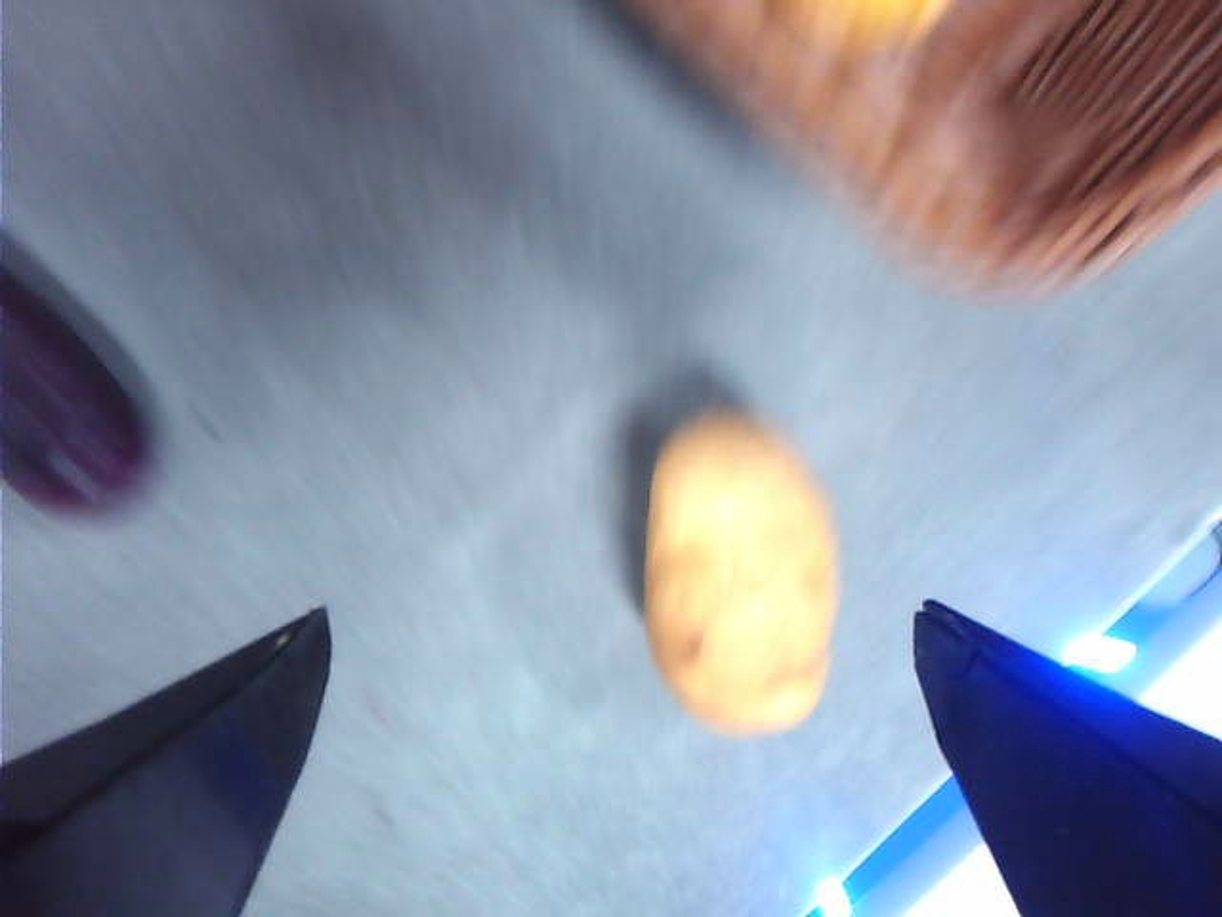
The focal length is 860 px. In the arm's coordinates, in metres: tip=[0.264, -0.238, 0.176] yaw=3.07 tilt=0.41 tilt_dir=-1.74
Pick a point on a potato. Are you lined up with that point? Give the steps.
Potato: pixel (739, 574)
Where the gripper would land: (606, 563)
Gap right in the picture ≈ 0.035 m
Gap up in the picture ≈ 0.001 m
Picture right, in the arm's axes = (cos(yaw), sin(yaw)) = (cos(3.07), sin(3.07)) = (-0.997, 0.072)
Picture up, in the arm's axes = (-sin(yaw), cos(yaw)) = (-0.072, -0.997)
Move = gap right × picture right + gap up × picture up = 0.035 × (-0.997, 0.072) + 0.001 × (-0.072, -0.997) = (-0.035, 0.002) m
Goal = tip + move = (0.264, -0.238) + (-0.035, 0.002) = (0.229, -0.236) m
Length of the move = √((-0.035)² + 0.002²) = 0.035 m
Lined up (within 0.02 m)? 0.035 ≥ 0.02, so no
